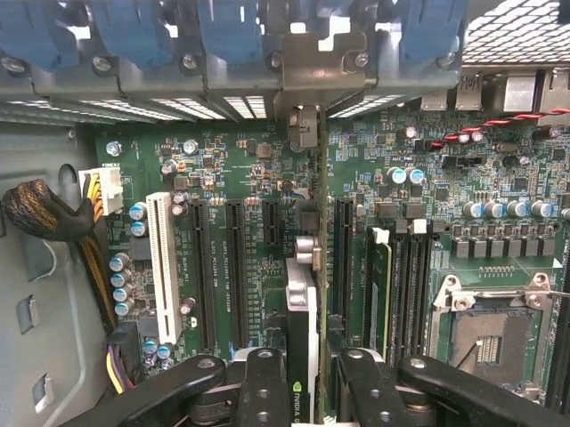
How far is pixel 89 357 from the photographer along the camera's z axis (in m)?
0.194

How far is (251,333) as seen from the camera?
216 mm

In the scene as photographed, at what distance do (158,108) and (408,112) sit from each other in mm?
133

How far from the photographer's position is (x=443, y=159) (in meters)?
0.197

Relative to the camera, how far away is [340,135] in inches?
7.64

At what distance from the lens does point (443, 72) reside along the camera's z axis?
0.085m

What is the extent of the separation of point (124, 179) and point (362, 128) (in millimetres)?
135

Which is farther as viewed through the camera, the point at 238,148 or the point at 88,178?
the point at 238,148

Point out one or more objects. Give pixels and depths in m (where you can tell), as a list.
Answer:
- braided cable (53, 222)
- gpu (303, 297): 0.139 m
- green motherboard (240, 169): 0.196 m
- CPU socket (488, 334): 0.219 m

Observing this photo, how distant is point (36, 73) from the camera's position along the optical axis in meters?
0.082

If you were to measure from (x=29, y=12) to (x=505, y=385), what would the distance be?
0.293 meters

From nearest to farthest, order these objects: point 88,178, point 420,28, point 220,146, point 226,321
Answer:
point 420,28, point 88,178, point 220,146, point 226,321

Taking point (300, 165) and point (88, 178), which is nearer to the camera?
point (88, 178)

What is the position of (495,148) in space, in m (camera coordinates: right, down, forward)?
(0.120, -0.040, 0.198)

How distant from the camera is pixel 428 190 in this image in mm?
202

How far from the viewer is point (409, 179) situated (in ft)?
0.640

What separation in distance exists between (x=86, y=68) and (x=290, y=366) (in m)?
0.121

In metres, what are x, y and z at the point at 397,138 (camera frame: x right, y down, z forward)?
(0.063, -0.044, 0.195)
